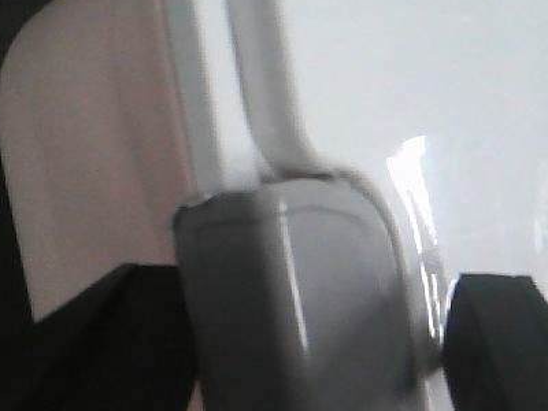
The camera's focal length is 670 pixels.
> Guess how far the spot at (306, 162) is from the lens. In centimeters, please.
11.0
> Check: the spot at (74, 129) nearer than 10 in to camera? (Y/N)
Y
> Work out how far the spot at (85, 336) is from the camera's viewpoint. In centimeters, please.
9.3
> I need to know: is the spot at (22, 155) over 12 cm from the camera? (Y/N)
Y
